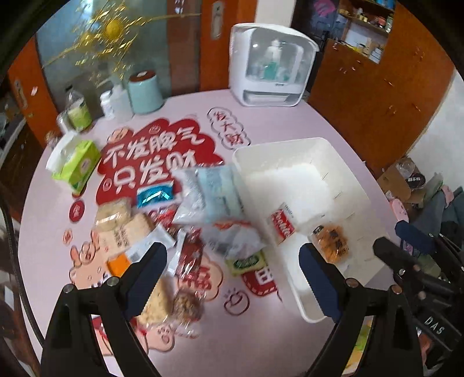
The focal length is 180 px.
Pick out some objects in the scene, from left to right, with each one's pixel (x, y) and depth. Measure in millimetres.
- white plastic bottle: [108, 109], 448 mm
- white plastic bottle: [119, 101], 423 mm
- teal canister: [146, 97], 456 mm
- light blue plastic package: [155, 193], 333 mm
- red snack packet: [164, 216], 300 mm
- red snack packet: [188, 266], 280 mm
- light blue plastic package: [210, 194], 328 mm
- blue snack packet: [222, 200], 331 mm
- green snack packet: [256, 261], 285 mm
- white storage box: [270, 64], 450 mm
- red snack packet: [282, 220], 327 mm
- white storage box: [308, 175], 416 mm

